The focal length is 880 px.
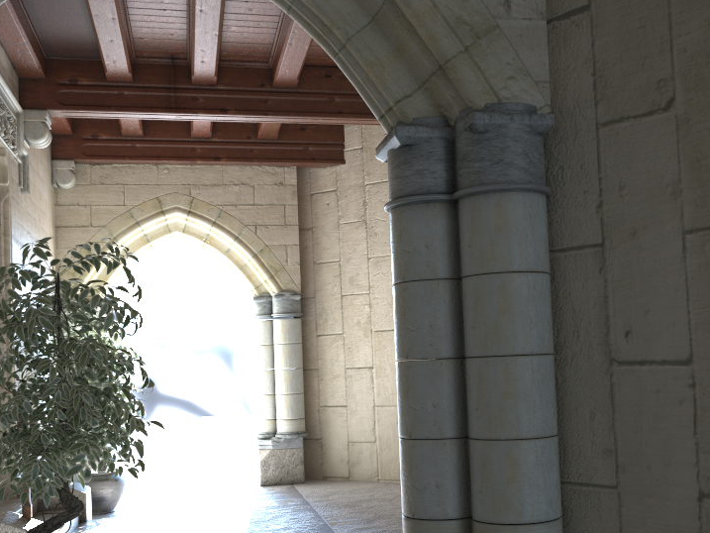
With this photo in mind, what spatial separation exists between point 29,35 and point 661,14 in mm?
4531

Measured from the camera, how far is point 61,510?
5628mm

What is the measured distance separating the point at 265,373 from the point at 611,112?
6111mm

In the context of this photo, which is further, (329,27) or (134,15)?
(134,15)

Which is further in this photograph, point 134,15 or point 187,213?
point 187,213

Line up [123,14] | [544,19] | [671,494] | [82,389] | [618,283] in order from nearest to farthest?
1. [671,494]
2. [618,283]
3. [544,19]
4. [82,389]
5. [123,14]

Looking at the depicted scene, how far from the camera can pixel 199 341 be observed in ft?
32.2

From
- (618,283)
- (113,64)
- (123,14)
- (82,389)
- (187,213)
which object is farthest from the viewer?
(187,213)

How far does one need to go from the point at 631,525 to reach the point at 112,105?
17.0 feet

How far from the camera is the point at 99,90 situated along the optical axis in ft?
21.2

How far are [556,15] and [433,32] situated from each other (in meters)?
0.41

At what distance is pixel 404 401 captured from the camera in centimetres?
257

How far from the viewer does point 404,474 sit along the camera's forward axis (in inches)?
101

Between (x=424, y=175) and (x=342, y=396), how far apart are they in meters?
5.73

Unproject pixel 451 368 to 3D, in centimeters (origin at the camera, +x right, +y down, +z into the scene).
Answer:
(28, 29, 252)

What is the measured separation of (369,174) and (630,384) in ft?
19.4

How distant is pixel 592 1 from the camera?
2519mm

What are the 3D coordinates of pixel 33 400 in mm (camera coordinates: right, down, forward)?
(-1229, 516, 3409)

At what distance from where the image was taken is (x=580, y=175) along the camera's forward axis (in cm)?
252

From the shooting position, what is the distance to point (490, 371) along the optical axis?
2412 millimetres

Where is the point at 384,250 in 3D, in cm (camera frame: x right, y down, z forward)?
(27, -15, 797)

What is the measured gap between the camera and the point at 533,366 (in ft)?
7.87
